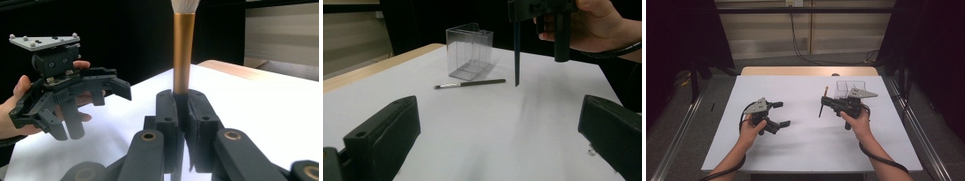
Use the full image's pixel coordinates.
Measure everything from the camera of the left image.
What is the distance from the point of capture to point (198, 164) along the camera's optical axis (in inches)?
3.12

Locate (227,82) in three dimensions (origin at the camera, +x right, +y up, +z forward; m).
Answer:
(0.158, 0.018, 0.441)

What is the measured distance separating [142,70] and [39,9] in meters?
0.682

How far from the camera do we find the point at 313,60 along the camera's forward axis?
1255 mm

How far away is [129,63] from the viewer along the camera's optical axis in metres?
1.303

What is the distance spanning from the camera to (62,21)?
1054 mm

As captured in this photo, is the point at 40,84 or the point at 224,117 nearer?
the point at 40,84

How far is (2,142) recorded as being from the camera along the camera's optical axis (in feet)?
1.034

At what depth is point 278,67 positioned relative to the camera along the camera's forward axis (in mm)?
1566

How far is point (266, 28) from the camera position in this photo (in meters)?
1.434

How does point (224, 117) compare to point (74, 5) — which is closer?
point (224, 117)

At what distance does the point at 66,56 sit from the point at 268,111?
0.324 meters

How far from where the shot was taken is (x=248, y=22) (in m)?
1.537

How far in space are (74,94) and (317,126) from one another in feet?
1.131

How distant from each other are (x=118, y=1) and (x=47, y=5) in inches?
15.46

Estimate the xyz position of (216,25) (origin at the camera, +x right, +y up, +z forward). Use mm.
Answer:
(402, 454, 1353)

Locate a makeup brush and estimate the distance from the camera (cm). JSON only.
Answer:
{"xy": [182, 55], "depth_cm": 8.6}

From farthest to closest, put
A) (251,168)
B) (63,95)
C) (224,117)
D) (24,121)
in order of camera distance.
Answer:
1. (224,117)
2. (63,95)
3. (24,121)
4. (251,168)
